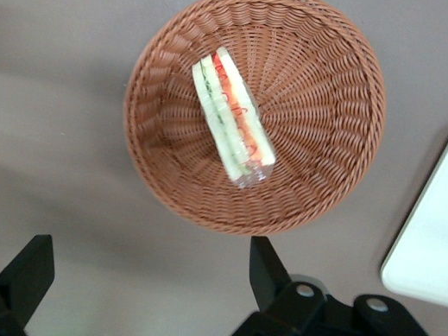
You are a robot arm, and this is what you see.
Query: The left gripper takes the sandwich and the right gripper takes the basket near (315,34), both held across their width. Which gripper is closed further, left arm or right arm?
A: right arm
B: left arm
Result: B
Query: Pulling the tray near (427,253) toward the side edge of the photo it's farthest from: left or right?
A: left
B: right
Result: A
Query: If the tray near (427,253) were shoved to the left across the picture, would it head toward the middle or the edge?
A: the middle
B: the edge
Result: A
